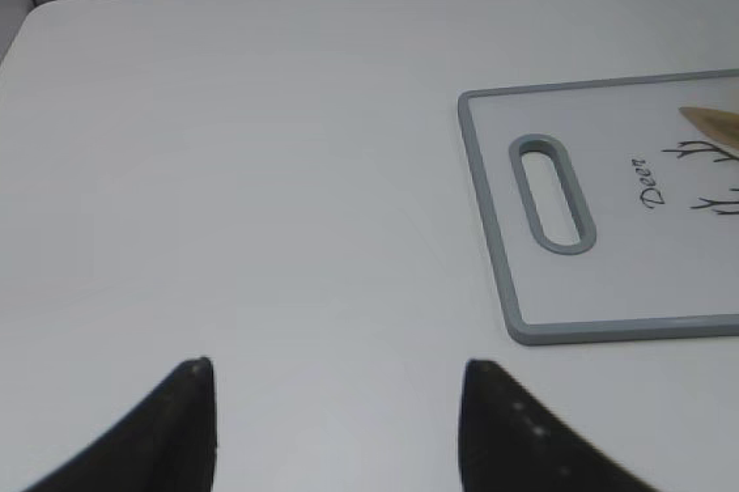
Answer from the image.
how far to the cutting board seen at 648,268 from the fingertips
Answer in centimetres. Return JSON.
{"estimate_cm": 33.7}
